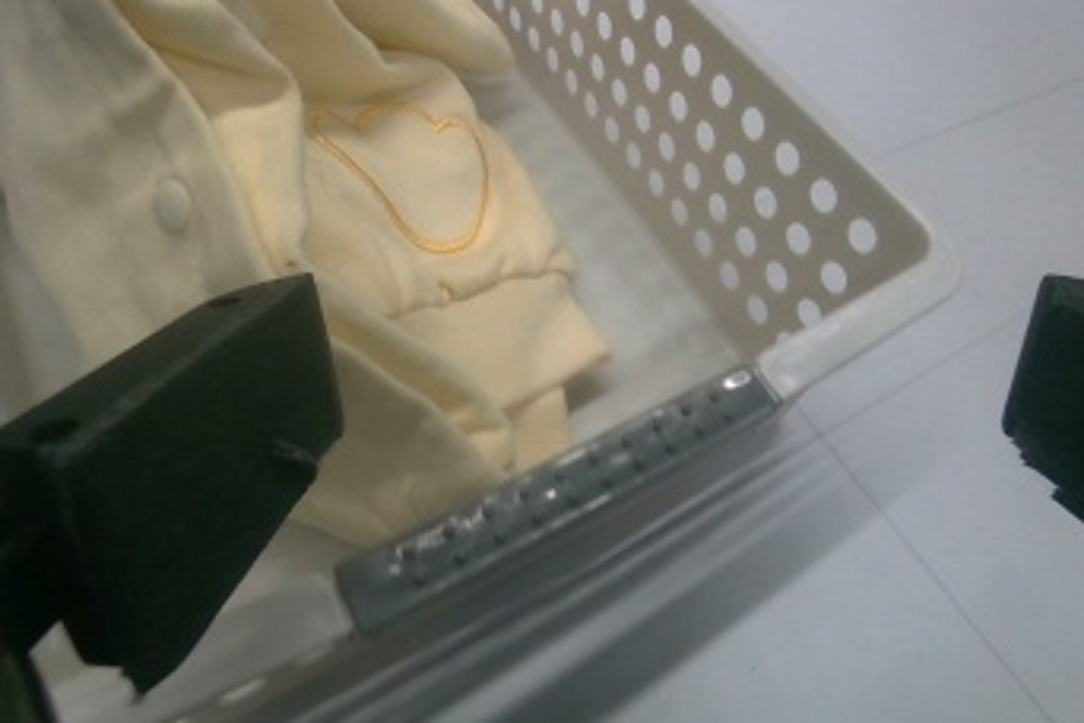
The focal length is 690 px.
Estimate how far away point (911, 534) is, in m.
0.205
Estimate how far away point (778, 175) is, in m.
0.186
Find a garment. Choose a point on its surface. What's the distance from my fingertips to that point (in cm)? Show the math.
Where the fingertips would meet: pixel (652, 332), depth: about 10.8 cm
Garment: pixel (343, 239), depth: about 16.8 cm
Forward = object depth - fingertip depth = 16.8 - 10.8 = 6.0 cm
Right of the fingertips: about -7.3 cm
Down from the fingertips: about -2.5 cm
Straight-line distance = sqrt(forward^2 + right^2 + down^2) = sqrt(6.0^2 + (-7.3)^2 + (-2.5)^2) = 9.8 cm
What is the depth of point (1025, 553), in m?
0.207
